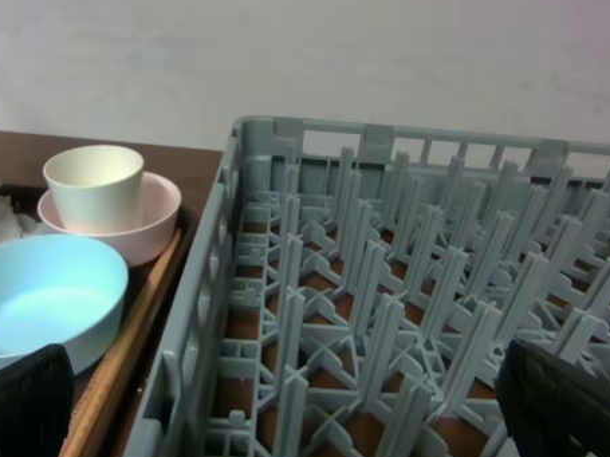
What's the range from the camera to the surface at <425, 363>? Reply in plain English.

The z-distance from the camera to the surface at <425, 363> is 303 mm.

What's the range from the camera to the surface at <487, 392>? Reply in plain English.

The range from the camera to the surface at <487, 392> is 294 mm.

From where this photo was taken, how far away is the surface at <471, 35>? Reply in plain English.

The distance between the lens and the surface at <471, 35> is 516 mm.

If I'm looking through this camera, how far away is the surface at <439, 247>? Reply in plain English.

In this image, the depth of the surface at <439, 247> is roughly 408 mm.

